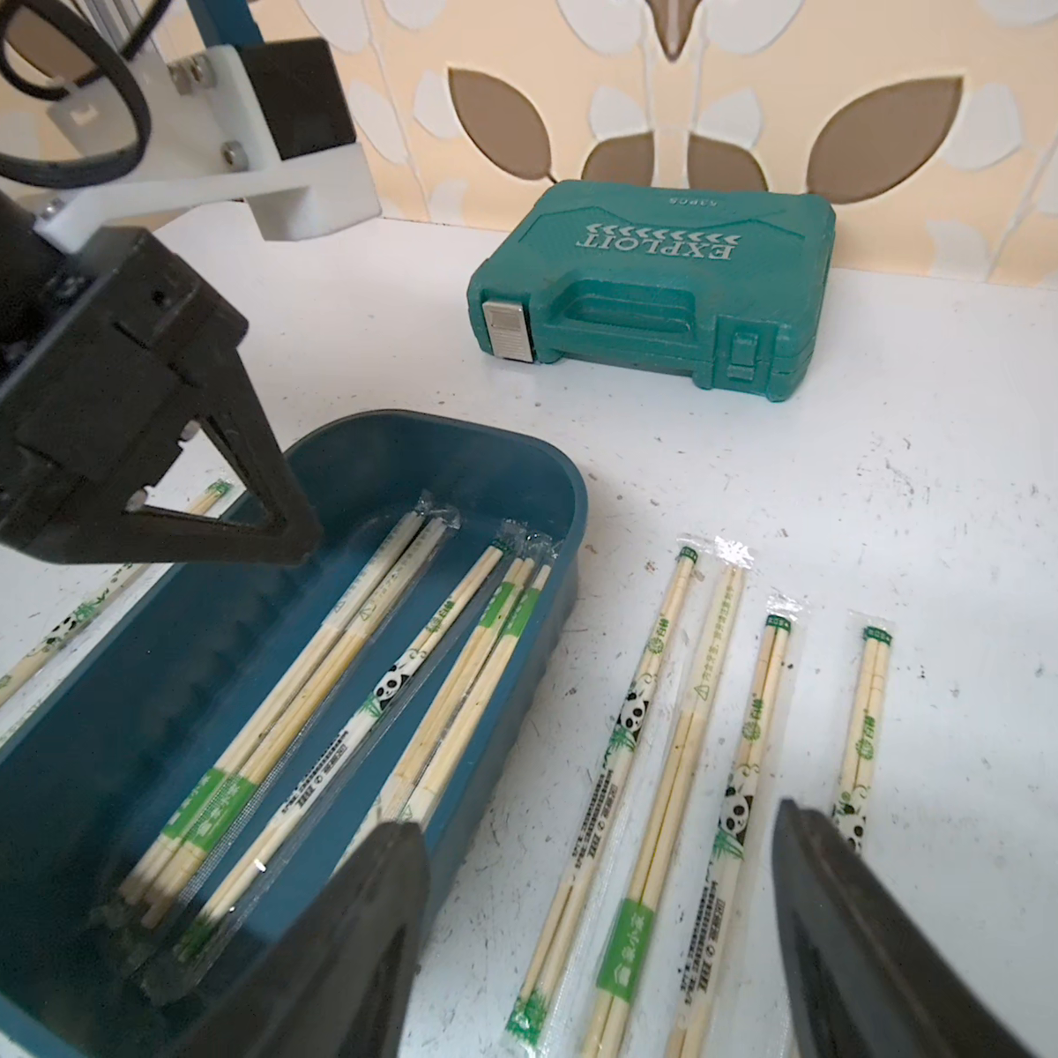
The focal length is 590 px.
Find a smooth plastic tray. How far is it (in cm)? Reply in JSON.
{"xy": [65, 809], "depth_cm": 23.1}
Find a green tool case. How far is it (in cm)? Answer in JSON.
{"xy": [636, 277], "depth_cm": 41.5}
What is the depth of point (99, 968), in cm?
22.1
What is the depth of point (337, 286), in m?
0.567
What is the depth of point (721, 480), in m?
0.359
